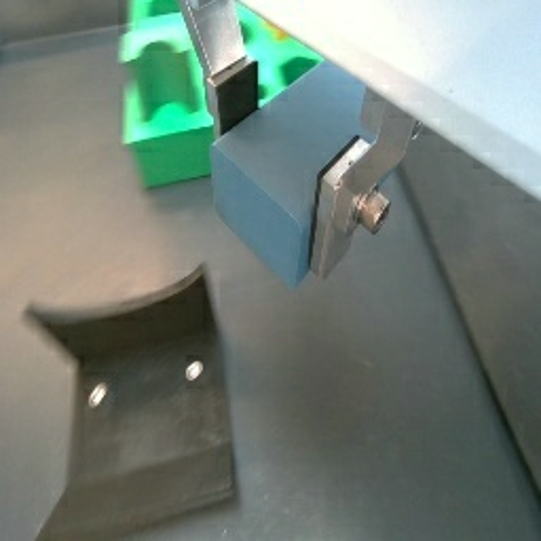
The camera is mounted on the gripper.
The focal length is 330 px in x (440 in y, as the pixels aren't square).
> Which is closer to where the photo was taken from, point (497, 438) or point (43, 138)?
point (497, 438)
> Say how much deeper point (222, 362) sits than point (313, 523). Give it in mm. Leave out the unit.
49
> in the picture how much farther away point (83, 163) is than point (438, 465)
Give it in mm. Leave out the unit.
140
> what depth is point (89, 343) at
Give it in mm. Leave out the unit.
251
